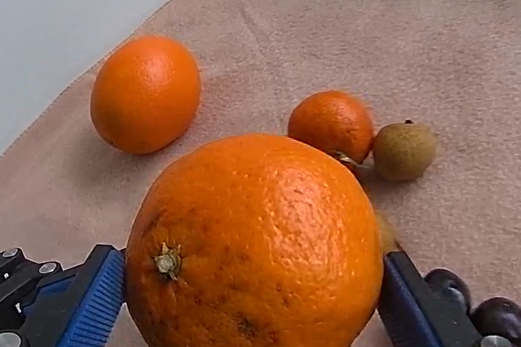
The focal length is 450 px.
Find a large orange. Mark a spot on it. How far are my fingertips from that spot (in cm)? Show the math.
Where the fingertips would meet: at (249, 264), depth ≈ 12.9 cm
Large orange: at (251, 253), depth ≈ 9.3 cm
Ahead = object depth − fingertip depth = 9.3 − 12.9 = -3.6 cm
Right of the fingertips ≈ 0.0 cm
Down from the fingertips ≈ -1.3 cm
Total distance = √(ahead² + right² + down²) = √((-3.6)² + 0.0² + (-1.3)²) = 3.8 cm
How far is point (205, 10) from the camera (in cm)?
34.7
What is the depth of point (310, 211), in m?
0.10
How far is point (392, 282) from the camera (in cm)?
10.2
